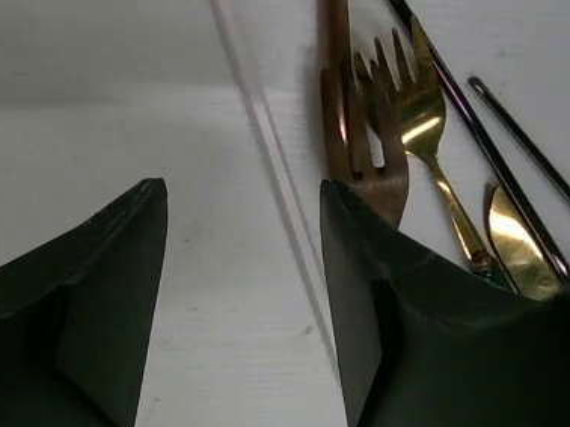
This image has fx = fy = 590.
Measured left/right from the fingertips, the copper fork seen at (380, 186) sits 42 mm right.
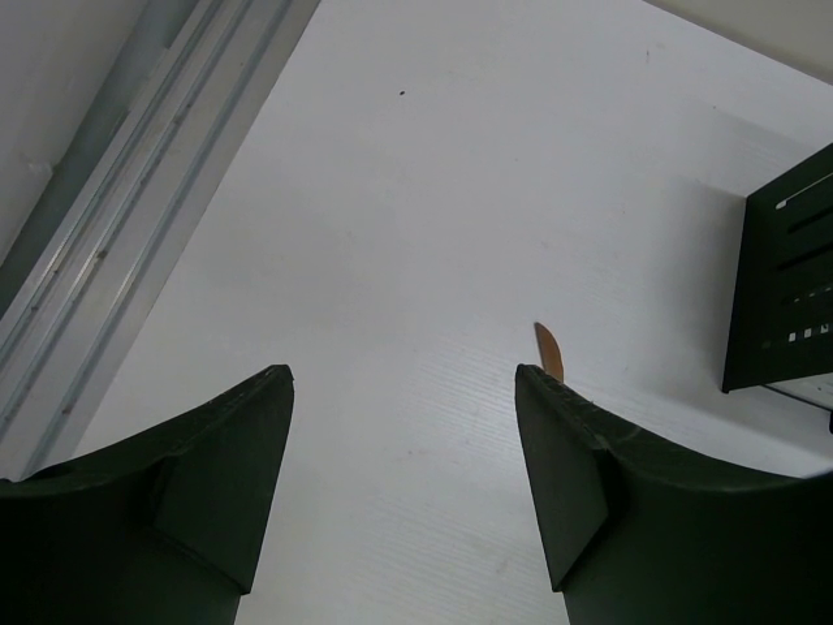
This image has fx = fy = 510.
Measured left/right from the fingertips, the gold blade sits 103 mm right.
